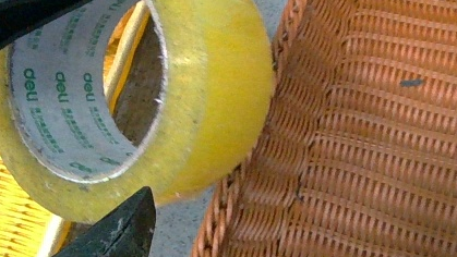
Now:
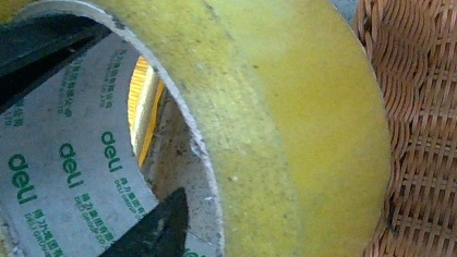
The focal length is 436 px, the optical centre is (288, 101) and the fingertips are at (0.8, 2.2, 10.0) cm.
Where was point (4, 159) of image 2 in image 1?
[22, 69]
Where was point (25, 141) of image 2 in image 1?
[36, 61]
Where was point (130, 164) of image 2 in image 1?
[100, 100]
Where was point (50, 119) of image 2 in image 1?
[54, 51]
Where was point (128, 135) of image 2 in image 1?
[101, 80]
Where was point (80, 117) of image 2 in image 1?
[72, 56]
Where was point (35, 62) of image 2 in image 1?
out of view
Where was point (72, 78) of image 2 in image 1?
[72, 27]
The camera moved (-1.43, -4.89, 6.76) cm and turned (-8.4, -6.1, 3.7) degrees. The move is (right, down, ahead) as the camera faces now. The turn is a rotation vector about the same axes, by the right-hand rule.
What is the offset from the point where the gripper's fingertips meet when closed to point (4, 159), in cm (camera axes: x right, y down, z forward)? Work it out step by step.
Match in image 1: (22, 69)
Lens distortion: small
Corrected for the turn = (22, 69) rotated by (8.4, 6.1, -3.7) degrees = (75, 23)
Parallax in y = 23 - 159 = -136 px
Pixels from centre = 23 - 101 = -78 px
Depth = (focal length * move down - pixels from centre * move ahead) / parallax = (436 * (-4.89) - (-78) * 6.76) / (-136) = (-2132.04 - (-527.28)) / (-136) = -1604.76 / (-136) = 11.8 cm
Right of the camera = (x - centre x) * depth / focal length = (4 - 288) * 11.8 / 436 = -7.7 cm
Down from the camera = (y - centre y) * depth / focal length = (159 - 101) * 11.8 / 436 = 1.6 cm
From the fingertips = (right, down, depth) - fingertips = (-7.7, 1.6, 11.8) - (0.8, 2.2, 10.0) = (-8.5, -0.6, 1.8) cm
Is that point where the fingertips would close? no
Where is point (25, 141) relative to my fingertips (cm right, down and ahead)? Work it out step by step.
Match in image 1: (36, 61)
Lens distortion: small
Corrected for the turn = (36, 61) rotated by (8.4, 6.1, -3.7) degrees = (86, 14)
Parallax in y = 14 - 141 = -127 px
Pixels from centre = 14 - 101 = -87 px
Depth = (focal length * move down - pixels from centre * move ahead) / parallax = (436 * (-4.89) - (-87) * 6.76) / (-127) = (-2132.04 - (-588.12)) / (-127) = -1543.92 / (-127) = 12.2 cm
Right of the camera = (x - centre x) * depth / focal length = (25 - 288) * 12.2 / 436 = -7.4 cm
Down from the camera = (y - centre y) * depth / focal length = (141 - 101) * 12.2 / 436 = 1.1 cm
From the fingertips = (right, down, depth) - fingertips = (-7.4, 1.1, 12.2) - (0.8, 2.2, 10.0) = (-8.2, -1.1, 2.2) cm
Is that point where the fingertips would close? no
